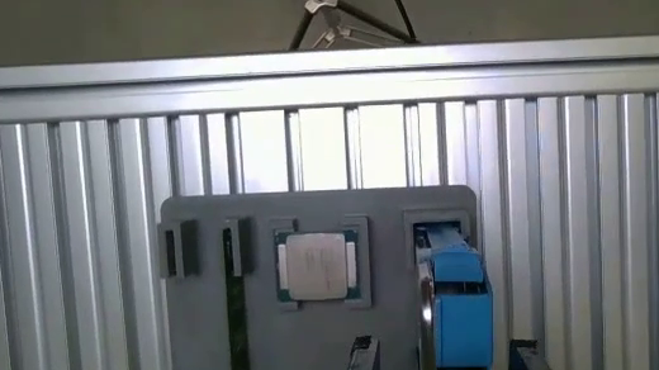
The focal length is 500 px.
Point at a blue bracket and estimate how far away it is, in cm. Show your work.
Pixel: (463, 295)
Edge pixels: (435, 300), (491, 289)
Span in the image = √((491 − 435)² + (300 − 289)²) = 57 px
Actual span ≈ 2.1 cm
Depth = focal length × actual span ÷ span in the image = 500 × 2.1 ÷ 57 = 18.4 cm
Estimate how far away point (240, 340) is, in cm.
32.2
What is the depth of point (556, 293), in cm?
33.6
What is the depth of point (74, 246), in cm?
33.1
